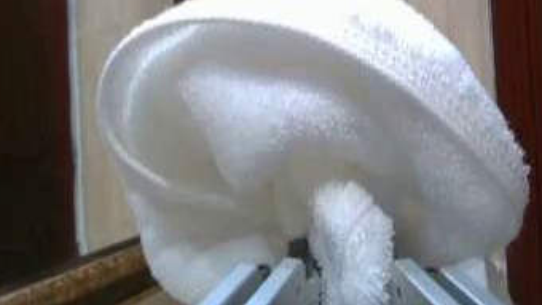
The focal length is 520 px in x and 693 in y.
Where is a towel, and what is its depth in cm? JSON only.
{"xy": [286, 107], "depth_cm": 18.3}
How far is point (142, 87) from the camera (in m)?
0.193
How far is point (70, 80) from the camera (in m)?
0.967
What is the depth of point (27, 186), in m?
1.177
